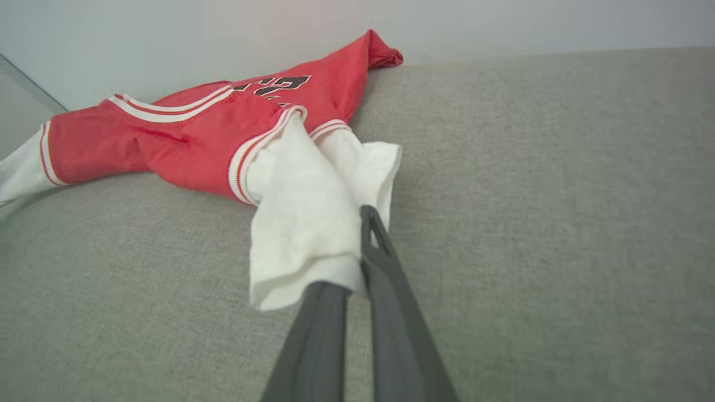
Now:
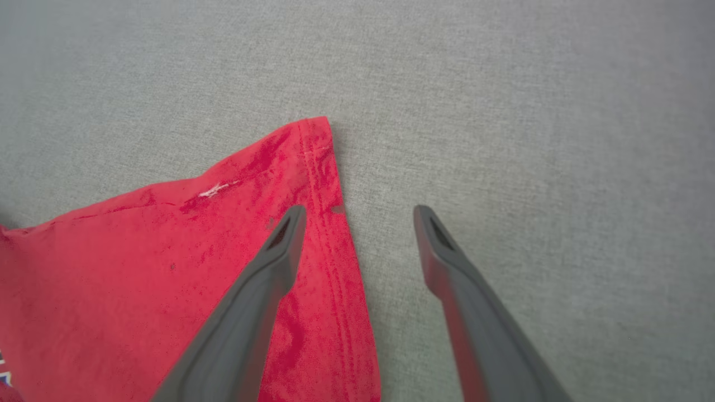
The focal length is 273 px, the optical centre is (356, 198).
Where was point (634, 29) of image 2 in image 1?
[612, 84]
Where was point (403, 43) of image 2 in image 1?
[403, 119]
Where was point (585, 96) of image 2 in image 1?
[586, 143]
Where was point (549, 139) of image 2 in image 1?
[563, 184]
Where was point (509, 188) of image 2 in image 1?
[536, 236]
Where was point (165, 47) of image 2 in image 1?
hidden
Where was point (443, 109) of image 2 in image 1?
[451, 168]
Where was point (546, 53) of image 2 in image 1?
[536, 113]
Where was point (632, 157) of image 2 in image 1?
[654, 191]
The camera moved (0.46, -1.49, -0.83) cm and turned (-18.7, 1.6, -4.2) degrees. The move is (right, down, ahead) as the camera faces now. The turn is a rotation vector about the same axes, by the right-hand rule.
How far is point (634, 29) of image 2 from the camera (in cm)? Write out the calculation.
Match in image 1: (612, 84)
Lens distortion: too large to triangulate
Estimated depth ≈ 17.9 cm
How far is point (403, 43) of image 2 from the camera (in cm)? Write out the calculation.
Match in image 1: (403, 119)
Lens distortion: small
With the camera's turn undone = (403, 119) rotated by (18.7, -1.6, 4.2) degrees = (412, 13)
Disparity in y = 13 - 43 = -30 px
Pixels from centre = 13 - 198 = -185 px
Depth = (focal length · move down - pixels from centre · move ahead) / disparity = (273 · (-1.49) - (-185) · (-0.83)) / (-30) = (-406.77 - 153.55) / (-30) = -560.32 / (-30) = 18.7 cm
